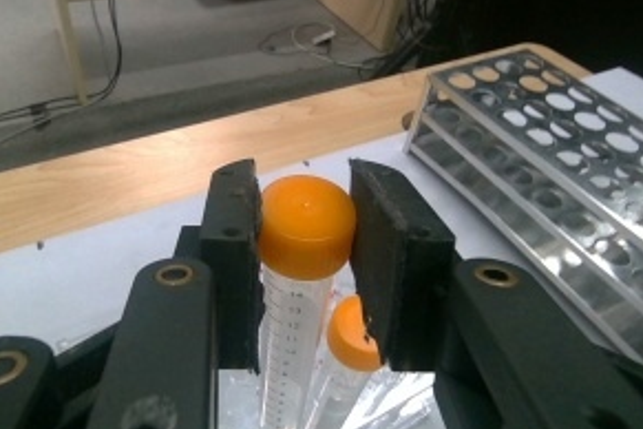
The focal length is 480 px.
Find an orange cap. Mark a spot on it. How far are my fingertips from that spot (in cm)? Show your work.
Where the fingertips would meet: pixel (296, 203), depth ≈ 11.2 cm
Orange cap: pixel (308, 231), depth ≈ 9.7 cm
Forward = object depth − fingertip depth = 9.7 − 11.2 = -1.5 cm
Right of the fingertips ≈ 0.1 cm
Down from the fingertips ≈ 0.5 cm
Total distance = √(forward² + right² + down²) = √((-1.5)² + 0.1² + 0.5²) = 1.6 cm
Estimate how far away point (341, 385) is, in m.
0.16
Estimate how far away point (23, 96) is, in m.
1.61
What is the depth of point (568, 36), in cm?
113.1
